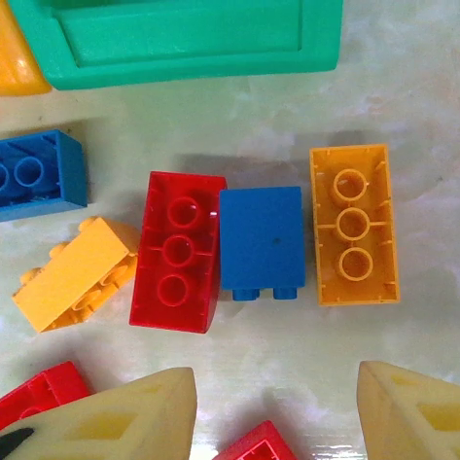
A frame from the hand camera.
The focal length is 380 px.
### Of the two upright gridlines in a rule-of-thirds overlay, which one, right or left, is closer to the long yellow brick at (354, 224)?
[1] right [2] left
[1]

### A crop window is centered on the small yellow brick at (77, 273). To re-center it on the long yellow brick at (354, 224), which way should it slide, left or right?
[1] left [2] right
[2]

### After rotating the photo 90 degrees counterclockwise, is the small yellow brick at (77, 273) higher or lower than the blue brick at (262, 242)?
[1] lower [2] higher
[1]

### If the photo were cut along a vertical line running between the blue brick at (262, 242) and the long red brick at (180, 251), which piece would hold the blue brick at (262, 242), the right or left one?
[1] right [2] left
[1]

